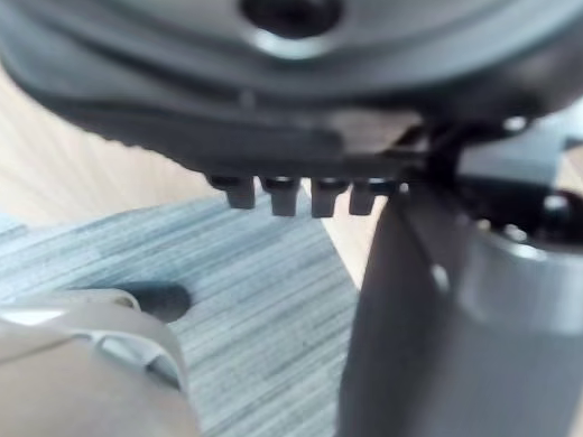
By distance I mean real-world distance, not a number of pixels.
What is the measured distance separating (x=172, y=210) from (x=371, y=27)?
1.858 ft

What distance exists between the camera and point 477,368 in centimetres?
3.9

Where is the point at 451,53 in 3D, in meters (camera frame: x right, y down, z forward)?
(0.019, -0.020, 0.039)

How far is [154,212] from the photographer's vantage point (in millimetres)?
561

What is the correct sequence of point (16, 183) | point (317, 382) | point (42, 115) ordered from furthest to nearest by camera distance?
point (317, 382)
point (16, 183)
point (42, 115)

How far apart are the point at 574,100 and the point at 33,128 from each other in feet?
1.114

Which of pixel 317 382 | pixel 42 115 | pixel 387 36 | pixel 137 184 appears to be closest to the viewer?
pixel 387 36

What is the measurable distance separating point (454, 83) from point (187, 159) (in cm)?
5.0

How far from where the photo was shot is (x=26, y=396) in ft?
0.465

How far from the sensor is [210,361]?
523 mm

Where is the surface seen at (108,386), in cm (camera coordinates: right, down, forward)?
(-9.3, 8.5, 17.3)

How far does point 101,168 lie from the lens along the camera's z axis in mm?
384

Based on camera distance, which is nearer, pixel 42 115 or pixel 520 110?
pixel 520 110

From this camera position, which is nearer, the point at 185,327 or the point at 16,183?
the point at 16,183

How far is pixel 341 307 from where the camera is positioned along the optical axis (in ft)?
1.922

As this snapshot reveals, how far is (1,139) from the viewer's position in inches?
11.00

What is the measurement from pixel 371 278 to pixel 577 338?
34mm

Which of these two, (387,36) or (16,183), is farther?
(16,183)

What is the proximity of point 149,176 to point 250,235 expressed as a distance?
0.645ft

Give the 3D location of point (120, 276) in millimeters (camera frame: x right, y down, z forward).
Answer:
(-260, 90, 529)

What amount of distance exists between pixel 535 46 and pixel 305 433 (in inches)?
23.93

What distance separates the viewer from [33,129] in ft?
0.918

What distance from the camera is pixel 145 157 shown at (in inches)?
15.43
